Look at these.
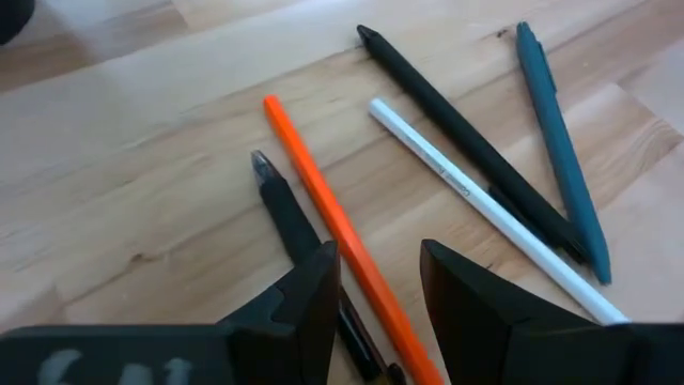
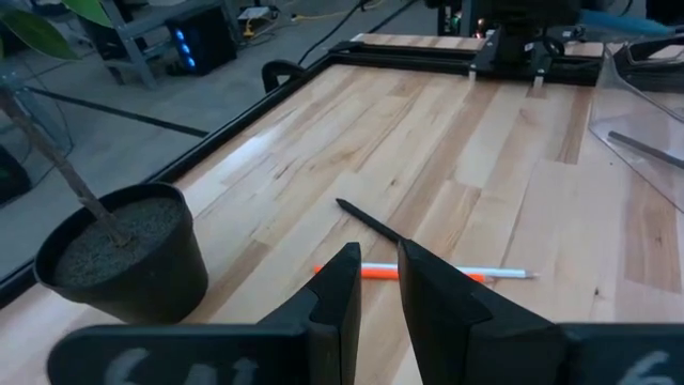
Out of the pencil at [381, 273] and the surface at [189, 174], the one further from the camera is the surface at [189, 174].
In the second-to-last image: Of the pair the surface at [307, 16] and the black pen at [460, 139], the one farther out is the surface at [307, 16].
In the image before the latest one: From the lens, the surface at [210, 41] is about 0.170 meters away.
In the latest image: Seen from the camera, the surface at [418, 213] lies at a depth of 0.393 meters.
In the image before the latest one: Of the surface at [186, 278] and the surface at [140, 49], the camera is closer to the surface at [186, 278].
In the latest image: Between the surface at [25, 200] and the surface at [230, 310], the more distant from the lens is the surface at [25, 200].
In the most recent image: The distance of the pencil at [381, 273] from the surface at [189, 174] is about 0.343 meters.
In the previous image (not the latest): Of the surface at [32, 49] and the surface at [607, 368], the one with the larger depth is the surface at [32, 49].
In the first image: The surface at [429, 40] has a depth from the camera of 0.187 meters.
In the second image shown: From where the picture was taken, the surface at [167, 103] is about 2.853 meters away.
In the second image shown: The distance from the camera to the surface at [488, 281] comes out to 0.316 meters.
